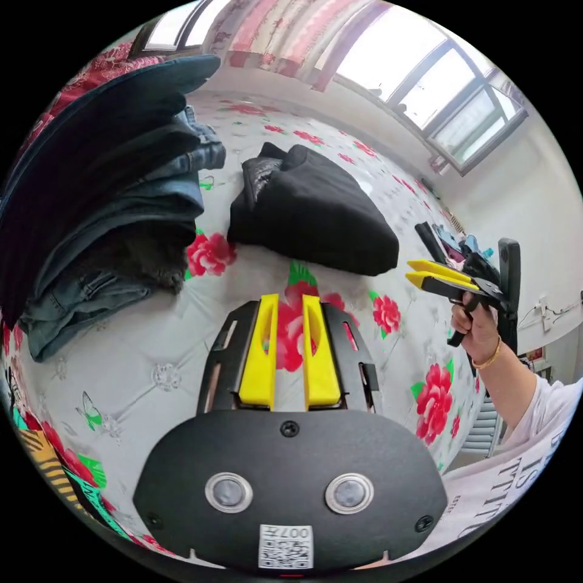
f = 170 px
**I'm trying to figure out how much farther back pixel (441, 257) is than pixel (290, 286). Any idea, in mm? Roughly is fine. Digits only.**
254

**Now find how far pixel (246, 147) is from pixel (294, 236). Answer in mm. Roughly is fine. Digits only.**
386

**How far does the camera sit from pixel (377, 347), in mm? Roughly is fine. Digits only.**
253

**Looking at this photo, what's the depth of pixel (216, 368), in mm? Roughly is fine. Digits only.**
70

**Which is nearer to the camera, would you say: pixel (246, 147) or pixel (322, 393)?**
pixel (322, 393)

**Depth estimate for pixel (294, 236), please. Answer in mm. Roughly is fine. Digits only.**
218

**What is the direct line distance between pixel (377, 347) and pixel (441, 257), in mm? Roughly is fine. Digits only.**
538

